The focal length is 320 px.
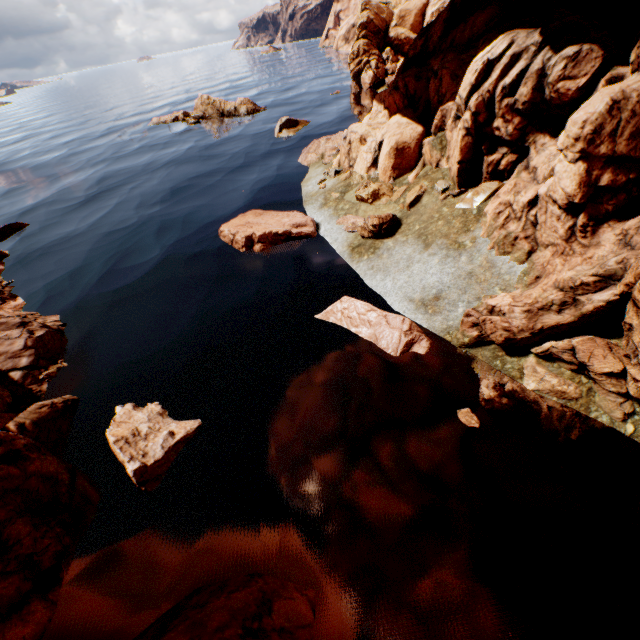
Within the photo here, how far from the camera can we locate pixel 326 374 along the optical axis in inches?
383

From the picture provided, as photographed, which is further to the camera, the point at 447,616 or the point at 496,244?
the point at 496,244

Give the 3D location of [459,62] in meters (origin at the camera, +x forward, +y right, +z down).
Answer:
(13.09, 5.70, -10.53)

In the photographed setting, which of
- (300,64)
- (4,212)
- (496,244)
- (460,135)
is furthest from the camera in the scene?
(300,64)

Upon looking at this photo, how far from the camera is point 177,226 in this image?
62.5 feet

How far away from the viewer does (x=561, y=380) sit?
813 centimetres

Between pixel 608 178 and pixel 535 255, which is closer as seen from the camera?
pixel 608 178

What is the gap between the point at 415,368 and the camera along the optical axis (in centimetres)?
944

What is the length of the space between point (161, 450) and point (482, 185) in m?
13.3

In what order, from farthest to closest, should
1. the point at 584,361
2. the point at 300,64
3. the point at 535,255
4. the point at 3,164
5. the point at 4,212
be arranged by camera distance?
the point at 300,64 → the point at 3,164 → the point at 4,212 → the point at 535,255 → the point at 584,361

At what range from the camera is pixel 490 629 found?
543 cm

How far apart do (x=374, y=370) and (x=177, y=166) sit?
28.1 metres

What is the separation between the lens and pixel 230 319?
12.2 metres

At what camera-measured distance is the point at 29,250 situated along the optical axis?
64.3 feet

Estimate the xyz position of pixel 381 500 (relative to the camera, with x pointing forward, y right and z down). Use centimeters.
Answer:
(707, 136, 399)

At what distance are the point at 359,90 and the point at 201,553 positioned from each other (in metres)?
50.2

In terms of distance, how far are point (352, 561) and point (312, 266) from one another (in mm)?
10502

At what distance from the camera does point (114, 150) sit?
121 ft

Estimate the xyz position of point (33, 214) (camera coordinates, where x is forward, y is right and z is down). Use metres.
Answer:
(24.50, -21.94, -8.08)

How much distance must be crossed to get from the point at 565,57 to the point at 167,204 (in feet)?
71.3

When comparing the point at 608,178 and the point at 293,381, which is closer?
the point at 608,178

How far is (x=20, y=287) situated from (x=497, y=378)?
21.9 meters

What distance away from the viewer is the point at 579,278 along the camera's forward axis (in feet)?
24.7
